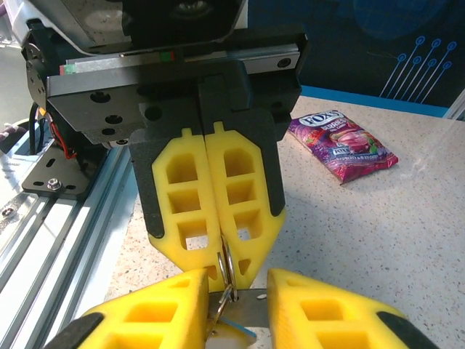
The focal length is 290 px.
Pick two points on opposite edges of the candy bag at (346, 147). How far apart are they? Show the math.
True size ~ 14.3 cm
Opposite edges: (312, 114), (371, 172)
Size in the image = sqrt((371 - 312)**2 + (172 - 114)**2) = 83 px
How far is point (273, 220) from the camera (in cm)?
10.5
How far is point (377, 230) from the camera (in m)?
0.363
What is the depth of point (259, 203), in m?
0.104
